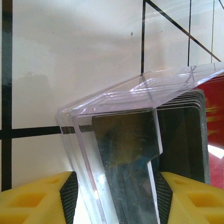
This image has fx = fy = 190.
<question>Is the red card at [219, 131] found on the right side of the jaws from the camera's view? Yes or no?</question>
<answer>yes</answer>
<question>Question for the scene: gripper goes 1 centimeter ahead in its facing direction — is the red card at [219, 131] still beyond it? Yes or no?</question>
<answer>yes</answer>
